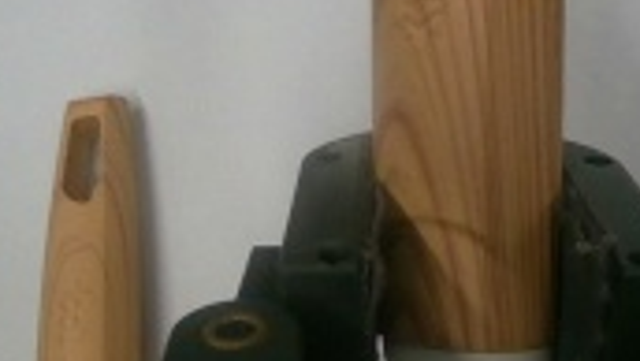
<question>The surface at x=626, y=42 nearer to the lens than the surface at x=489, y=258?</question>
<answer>nope</answer>
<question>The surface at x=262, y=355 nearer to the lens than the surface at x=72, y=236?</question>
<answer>yep</answer>
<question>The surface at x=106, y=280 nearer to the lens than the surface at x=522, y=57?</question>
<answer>nope</answer>
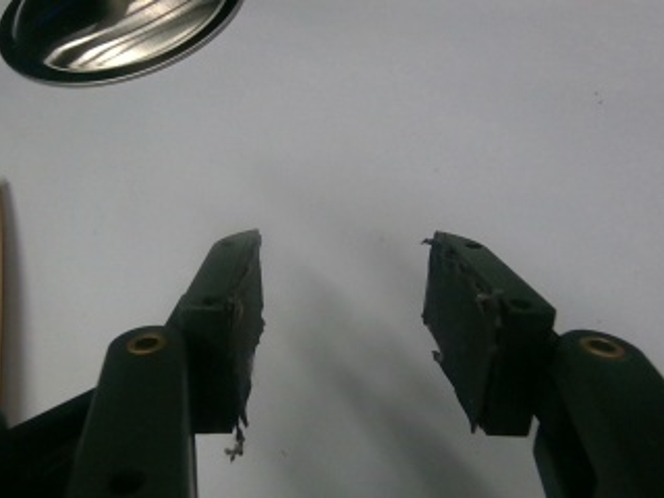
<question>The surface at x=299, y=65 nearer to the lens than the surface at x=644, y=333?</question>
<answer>nope</answer>
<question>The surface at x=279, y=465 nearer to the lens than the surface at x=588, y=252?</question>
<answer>yep</answer>
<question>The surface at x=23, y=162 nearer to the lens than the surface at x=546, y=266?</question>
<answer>nope</answer>
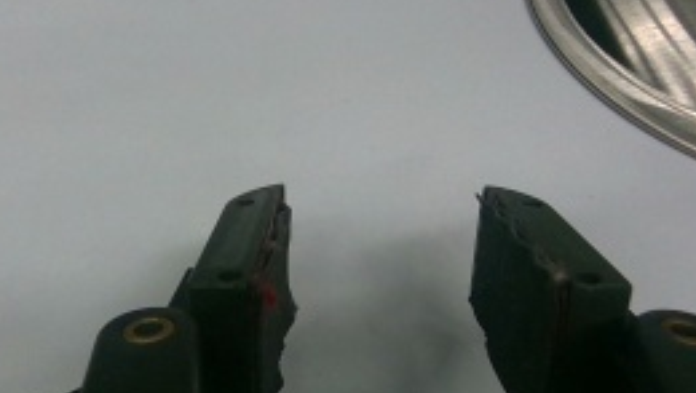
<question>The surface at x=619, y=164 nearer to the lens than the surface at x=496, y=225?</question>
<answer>nope</answer>
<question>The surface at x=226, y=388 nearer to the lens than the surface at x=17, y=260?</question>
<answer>yep</answer>
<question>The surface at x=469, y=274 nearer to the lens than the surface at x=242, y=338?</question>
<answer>nope</answer>
